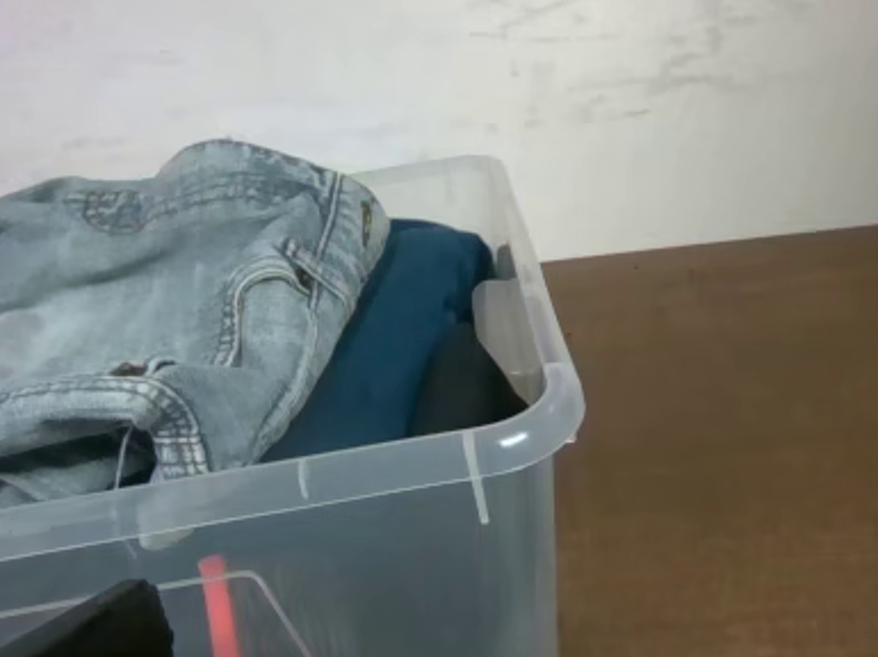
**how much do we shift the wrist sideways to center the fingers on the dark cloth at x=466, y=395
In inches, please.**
Left by 0.8 inches.

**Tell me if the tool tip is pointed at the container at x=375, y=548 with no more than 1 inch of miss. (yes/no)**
No.

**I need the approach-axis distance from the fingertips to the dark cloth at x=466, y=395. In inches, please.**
6.7 inches.

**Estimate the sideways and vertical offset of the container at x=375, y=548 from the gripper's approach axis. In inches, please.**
Left by 1.6 inches; down by 2.6 inches.

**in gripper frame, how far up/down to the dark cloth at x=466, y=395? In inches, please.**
Down by 2.3 inches.

